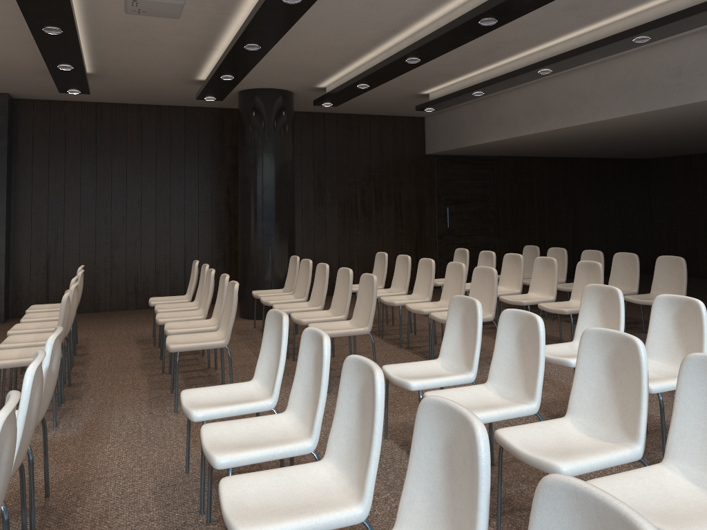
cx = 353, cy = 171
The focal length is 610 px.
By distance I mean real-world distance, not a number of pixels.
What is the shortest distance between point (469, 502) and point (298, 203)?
8.71 m

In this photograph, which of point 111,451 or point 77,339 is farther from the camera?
point 77,339

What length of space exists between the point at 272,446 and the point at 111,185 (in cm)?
749

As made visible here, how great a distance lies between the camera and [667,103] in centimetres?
626

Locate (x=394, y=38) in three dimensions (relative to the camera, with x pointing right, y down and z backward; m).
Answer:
(0.41, -1.32, -6.01)

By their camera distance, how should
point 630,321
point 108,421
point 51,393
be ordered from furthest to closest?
point 630,321 > point 108,421 > point 51,393

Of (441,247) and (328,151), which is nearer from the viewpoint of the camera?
(328,151)

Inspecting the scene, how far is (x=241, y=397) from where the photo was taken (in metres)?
3.29

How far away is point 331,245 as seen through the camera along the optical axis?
10.4 metres

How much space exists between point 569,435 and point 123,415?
3.18m

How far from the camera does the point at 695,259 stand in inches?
474

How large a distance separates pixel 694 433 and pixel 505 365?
116 centimetres

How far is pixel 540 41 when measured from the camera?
20.3ft

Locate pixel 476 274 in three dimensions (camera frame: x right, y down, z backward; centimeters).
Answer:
(120, 100, -588)

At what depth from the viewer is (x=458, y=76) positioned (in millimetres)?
7828

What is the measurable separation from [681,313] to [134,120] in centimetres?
797

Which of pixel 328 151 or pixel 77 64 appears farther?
pixel 328 151

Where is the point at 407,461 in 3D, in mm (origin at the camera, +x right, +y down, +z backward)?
(310, 1677, -3502)

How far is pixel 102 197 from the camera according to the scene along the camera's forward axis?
9.11m

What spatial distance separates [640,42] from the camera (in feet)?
17.7

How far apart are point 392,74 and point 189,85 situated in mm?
3041

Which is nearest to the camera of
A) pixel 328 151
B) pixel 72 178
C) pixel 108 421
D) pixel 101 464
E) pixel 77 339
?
pixel 101 464

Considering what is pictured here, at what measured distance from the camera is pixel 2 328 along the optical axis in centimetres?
782
